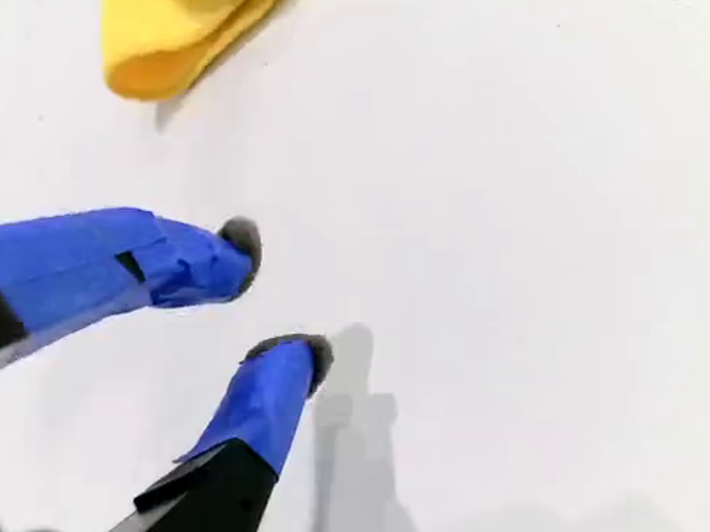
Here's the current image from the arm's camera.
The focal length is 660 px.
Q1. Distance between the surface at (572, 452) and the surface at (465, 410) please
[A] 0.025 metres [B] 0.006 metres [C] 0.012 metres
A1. [A]

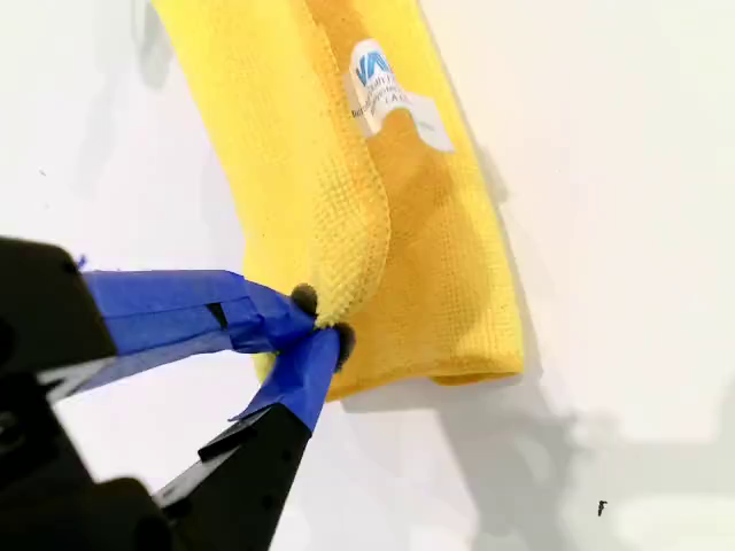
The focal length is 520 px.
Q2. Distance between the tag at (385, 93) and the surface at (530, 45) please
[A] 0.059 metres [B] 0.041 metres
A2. [A]

